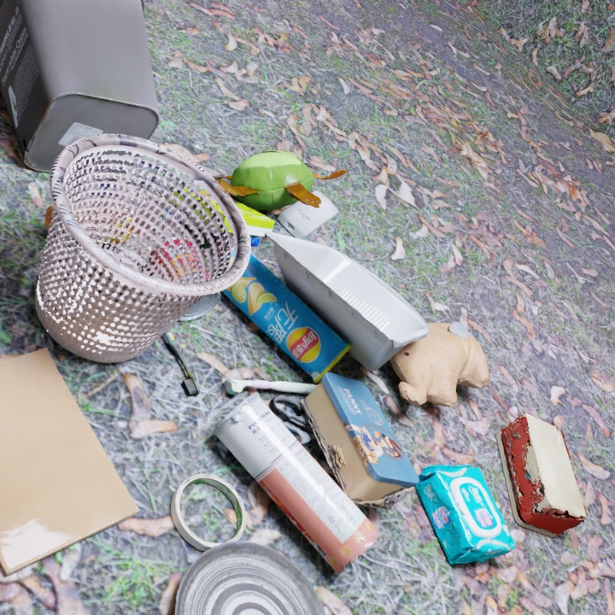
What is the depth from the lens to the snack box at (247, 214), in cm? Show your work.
Edge pixels: (197, 194), (274, 225)
Real size across the line of sight: about 11.8 cm
Apparent size = sqrt((274 - 197)^2 + (225 - 194)^2) = 83 px
Focal length: about 780 px
Depth = focal length * real size / apparent size = 780 * 11.8 / 83 = 110.9 cm
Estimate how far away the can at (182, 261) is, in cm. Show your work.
Edge pixels: (168, 240), (204, 315)
Real size across the line of sight: about 10.9 cm
Apparent size = sqrt((204 - 168)^2 + (315 - 240)^2) = 83 px
Depth = focal length * real size / apparent size = 780 * 10.9 / 83 = 102.4 cm
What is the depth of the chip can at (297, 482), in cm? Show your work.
Edge pixels: (232, 409), (360, 555)
Real size across the line of sight: about 22.3 cm
Apparent size = sqrt((360 - 232)^2 + (555 - 409)^2) = 194 px
Depth = focal length * real size / apparent size = 780 * 22.3 / 194 = 89.7 cm
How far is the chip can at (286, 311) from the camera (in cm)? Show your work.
Edge pixels: (238, 279), (333, 368)
Real size across the line of sight: about 17.8 cm
Apparent size = sqrt((333 - 238)^2 + (368 - 279)^2) = 130 px
Depth = focal length * real size / apparent size = 780 * 17.8 / 130 = 106.8 cm
